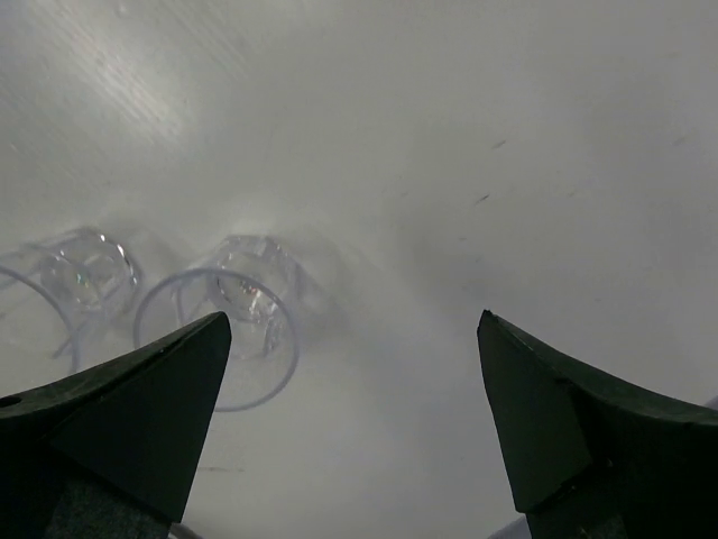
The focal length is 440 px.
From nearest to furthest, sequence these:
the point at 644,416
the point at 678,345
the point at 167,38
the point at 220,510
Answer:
1. the point at 644,416
2. the point at 167,38
3. the point at 678,345
4. the point at 220,510

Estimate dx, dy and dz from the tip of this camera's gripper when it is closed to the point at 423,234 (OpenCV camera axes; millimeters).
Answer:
(43, -41, 152)

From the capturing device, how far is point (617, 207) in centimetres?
30.1

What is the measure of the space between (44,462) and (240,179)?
0.236 meters

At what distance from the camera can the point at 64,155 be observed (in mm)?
272

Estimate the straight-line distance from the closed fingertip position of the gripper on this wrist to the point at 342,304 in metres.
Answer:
0.168

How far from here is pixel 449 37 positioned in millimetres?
259

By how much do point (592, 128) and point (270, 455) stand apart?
1.126 ft

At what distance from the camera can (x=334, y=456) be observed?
0.368 meters

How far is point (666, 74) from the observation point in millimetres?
272

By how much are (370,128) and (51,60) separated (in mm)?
190

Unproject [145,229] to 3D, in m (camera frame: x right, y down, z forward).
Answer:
(-0.148, -0.025, 0.291)

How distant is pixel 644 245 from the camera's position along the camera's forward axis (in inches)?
12.29

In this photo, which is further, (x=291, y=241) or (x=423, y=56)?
(x=291, y=241)

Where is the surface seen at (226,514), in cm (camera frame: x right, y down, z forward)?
(-12.6, 21.9, 38.7)

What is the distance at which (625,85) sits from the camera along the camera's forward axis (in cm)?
27.3

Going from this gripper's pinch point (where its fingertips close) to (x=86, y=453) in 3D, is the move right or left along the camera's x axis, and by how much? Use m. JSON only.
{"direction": "left", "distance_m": 0.042}

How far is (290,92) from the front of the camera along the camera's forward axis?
0.265 m

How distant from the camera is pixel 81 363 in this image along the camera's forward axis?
32.4 cm

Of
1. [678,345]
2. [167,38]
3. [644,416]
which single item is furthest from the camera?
[678,345]

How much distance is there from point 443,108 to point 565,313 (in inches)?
6.94

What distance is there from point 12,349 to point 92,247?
10.9 cm

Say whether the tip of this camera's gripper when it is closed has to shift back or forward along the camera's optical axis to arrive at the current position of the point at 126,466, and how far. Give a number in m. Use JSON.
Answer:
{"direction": "back", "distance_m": 0.063}

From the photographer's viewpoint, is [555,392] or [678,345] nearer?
[555,392]

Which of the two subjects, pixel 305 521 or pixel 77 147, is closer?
pixel 77 147

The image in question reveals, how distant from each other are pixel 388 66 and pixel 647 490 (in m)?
0.254

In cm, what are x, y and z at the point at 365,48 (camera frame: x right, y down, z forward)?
(-0.2, -12.9, 25.9)
